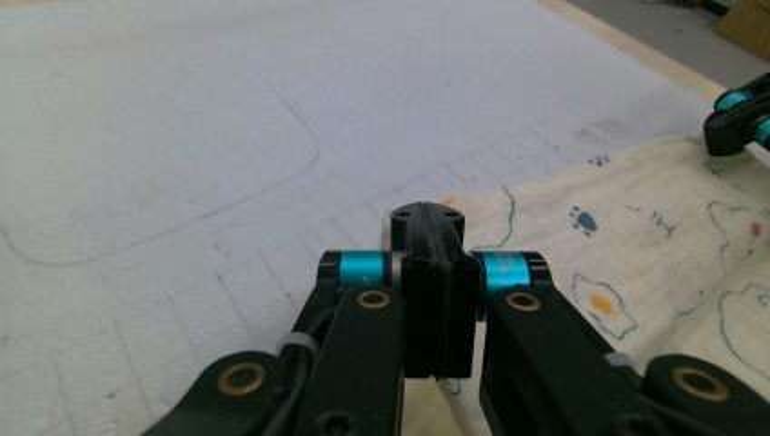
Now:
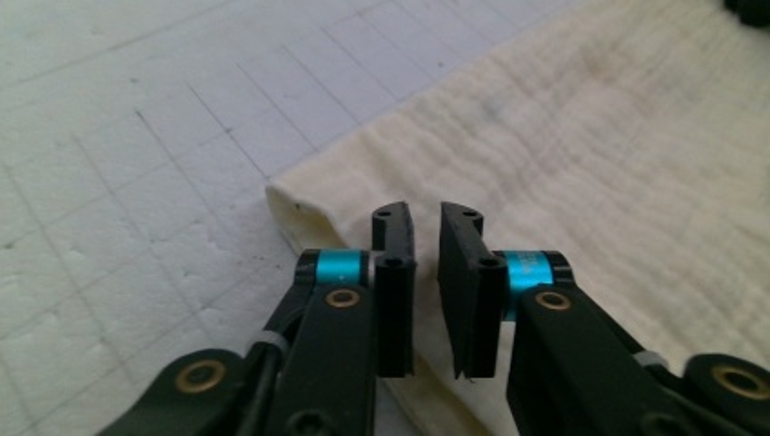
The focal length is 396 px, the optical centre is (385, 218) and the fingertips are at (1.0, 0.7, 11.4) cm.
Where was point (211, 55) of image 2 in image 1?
[278, 225]
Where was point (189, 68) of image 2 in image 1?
[260, 236]
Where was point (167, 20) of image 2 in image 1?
[246, 193]
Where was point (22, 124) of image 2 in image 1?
[130, 283]
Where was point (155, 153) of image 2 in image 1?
[230, 313]
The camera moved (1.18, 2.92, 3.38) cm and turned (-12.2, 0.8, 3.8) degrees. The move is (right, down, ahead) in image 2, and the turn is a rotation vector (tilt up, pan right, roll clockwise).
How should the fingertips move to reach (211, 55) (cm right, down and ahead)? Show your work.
Match in image 1: (278, 225)
Lens distortion: small
Corrected for the turn = (278, 225) rotated by (12.2, -0.8, -3.8) degrees = (268, 147)
Disparity in y = 147 − 55 = 92 px
Pixels from centre = 147 − 218 = -71 px
Depth = (focal length × move down − pixels from centre × move ahead) / disparity = (396 × 2.92 − (-71) × 3.38) / 92 = (1156.32 − (-239.98)) / 92 = 1396.3 / 92 = 15.2 cm
Right of the camera = (x − centre x) × depth / focal length = (211 − 385) × 15.2 / 396 = -6.7 cm
Down from the camera = (y − centre y) × depth / focal length = (55 − 218) × 15.2 / 396 = -6.3 cm
Offset = (right, down, depth) − fingertips = (-6.7, -6.3, 15.2) − (1.0, 0.7, 11.4) = (-7.7, -7.0, 3.8) cm
Would closing now pinch that exact spot? no
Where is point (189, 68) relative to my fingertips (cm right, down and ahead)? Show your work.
Match in image 1: (260, 236)
Lens distortion: small
Corrected for the turn = (260, 236) rotated by (12.2, -0.8, -3.8) degrees = (251, 160)
Disparity in y = 160 − 68 = 92 px
Pixels from centre = 160 − 218 = -58 px
Depth = (focal length × move down − pixels from centre × move ahead) / disparity = (396 × 2.92 − (-58) × 3.38) / 92 = (1156.32 − (-196.04)) / 92 = 1352.36 / 92 = 14.7 cm
Right of the camera = (x − centre x) × depth / focal length = (189 − 385) × 14.7 / 396 = -7.3 cm
Down from the camera = (y − centre y) × depth / focal length = (68 − 218) × 14.7 / 396 = -5.6 cm
Offset = (right, down, depth) − fingertips = (-7.3, -5.6, 14.7) − (1.0, 0.7, 11.4) = (-8.3, -6.3, 3.3) cm
Would closing now pinch that exact spot? no
